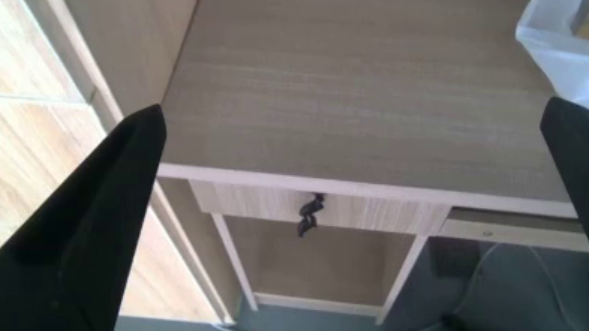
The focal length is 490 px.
Comparing the spot at column 565, row 243 with the spot at column 522, row 291, the object at greater depth is the spot at column 522, row 291.
The distance between the lens and the drawer at column 309, row 216 is 52.3 cm.
As for the spot at column 325, row 129 and the spot at column 417, row 325, the farther away is the spot at column 417, row 325.
In the real scene, the drawer at column 309, row 216 and the spot at column 565, row 243 are separated by 31.2 cm, point to point.
